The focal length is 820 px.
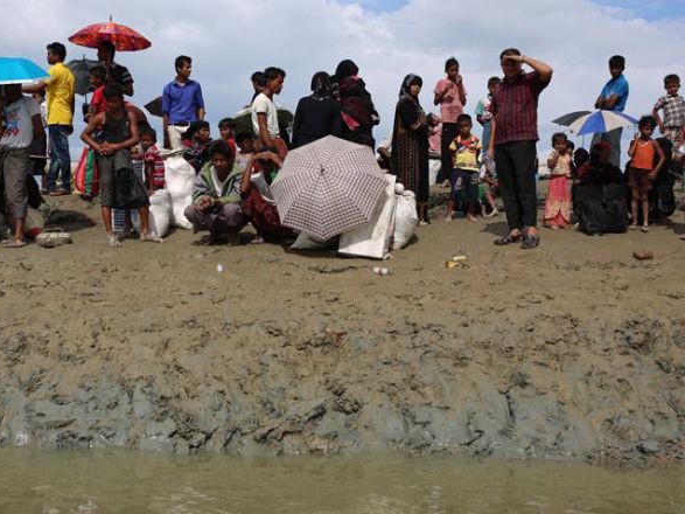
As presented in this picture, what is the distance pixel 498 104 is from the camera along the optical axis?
8242 mm

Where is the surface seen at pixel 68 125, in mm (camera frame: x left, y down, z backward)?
(3299, -1582, -9638)

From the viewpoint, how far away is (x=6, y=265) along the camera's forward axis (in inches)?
297

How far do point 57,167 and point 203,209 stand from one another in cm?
324

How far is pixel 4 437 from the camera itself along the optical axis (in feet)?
18.0

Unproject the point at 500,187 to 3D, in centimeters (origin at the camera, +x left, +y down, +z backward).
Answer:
(-157, -69, -831)

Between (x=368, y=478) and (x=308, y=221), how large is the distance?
3.14 m

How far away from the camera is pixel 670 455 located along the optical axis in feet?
17.3

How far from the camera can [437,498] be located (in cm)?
457

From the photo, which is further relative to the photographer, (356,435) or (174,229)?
(174,229)

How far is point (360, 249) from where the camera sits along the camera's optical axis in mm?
7610

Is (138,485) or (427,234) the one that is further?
(427,234)

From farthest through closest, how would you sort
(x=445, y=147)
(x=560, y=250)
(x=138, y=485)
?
1. (x=445, y=147)
2. (x=560, y=250)
3. (x=138, y=485)

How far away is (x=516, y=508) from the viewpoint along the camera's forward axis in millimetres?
4426

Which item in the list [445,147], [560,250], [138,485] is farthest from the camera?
[445,147]

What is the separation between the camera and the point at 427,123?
9.42 m

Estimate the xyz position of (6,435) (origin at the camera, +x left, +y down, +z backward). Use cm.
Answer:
(232, 123, -550)

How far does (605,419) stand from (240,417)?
2394mm

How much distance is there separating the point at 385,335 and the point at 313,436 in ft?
3.36

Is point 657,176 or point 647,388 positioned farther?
point 657,176

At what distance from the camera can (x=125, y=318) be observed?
6.31 metres

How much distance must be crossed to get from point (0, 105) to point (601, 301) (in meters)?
6.22

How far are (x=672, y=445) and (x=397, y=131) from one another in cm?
484
